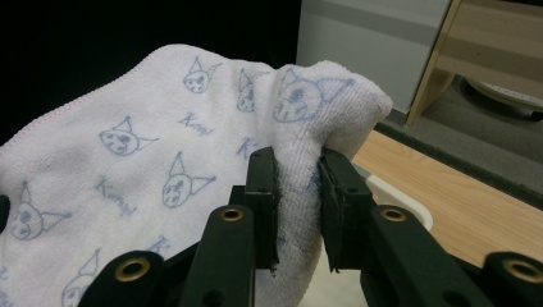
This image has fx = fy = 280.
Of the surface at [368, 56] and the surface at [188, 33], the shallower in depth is the surface at [188, 33].
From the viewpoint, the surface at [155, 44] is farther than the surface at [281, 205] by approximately 85 cm.
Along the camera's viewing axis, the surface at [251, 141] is 13 cm out.
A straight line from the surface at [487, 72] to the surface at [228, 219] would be 135 cm long.
